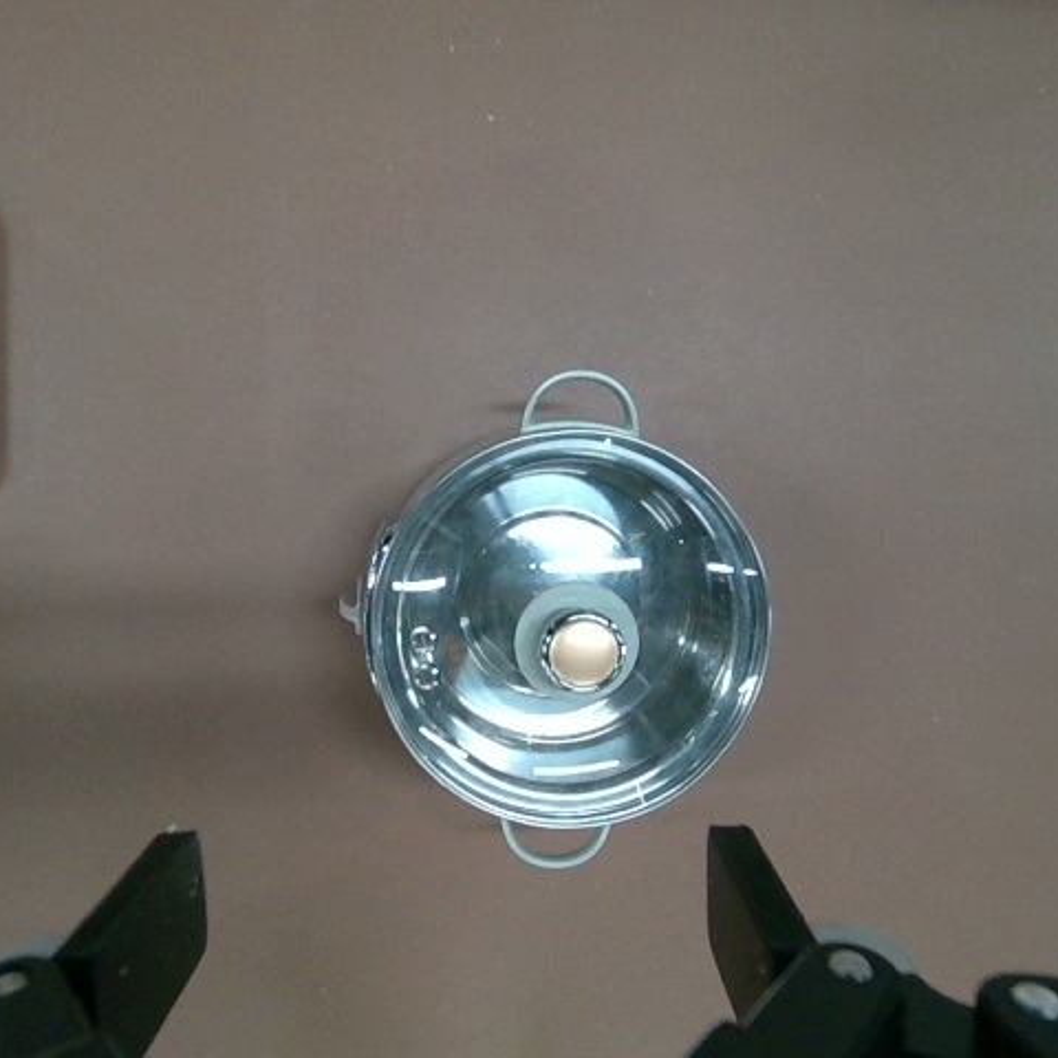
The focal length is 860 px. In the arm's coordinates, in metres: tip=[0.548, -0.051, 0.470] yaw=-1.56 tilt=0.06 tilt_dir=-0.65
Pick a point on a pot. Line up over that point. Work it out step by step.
Pot: at (558, 611)
Where the gripper would land: (466, 578)
Gap right in the picture ≈ 0.051 m
Gap up in the picture ≈ -0.004 m
Picture right, in the arm's axes = (cos(yaw), sin(yaw)) = (cos(-1.56), sin(-1.56)) = (0.011, -1.000)
Picture up, in the arm's axes = (-sin(yaw), cos(yaw)) = (1.000, 0.011)
Move = gap right * picture right + gap up * picture up = 0.051 * (0.011, -1.000) + (-0.004) * (1.000, 0.011) = (-0.003, -0.051) m
Goal = tip + move = (0.548, -0.051) + (-0.003, -0.051) = (0.545, -0.102) m
Distance to move = sqrt((-0.003)^2 + (-0.051)^2) = 0.051 m
Lined up before the move (within 0.02 m)? 0.051 >= 0.02, so no
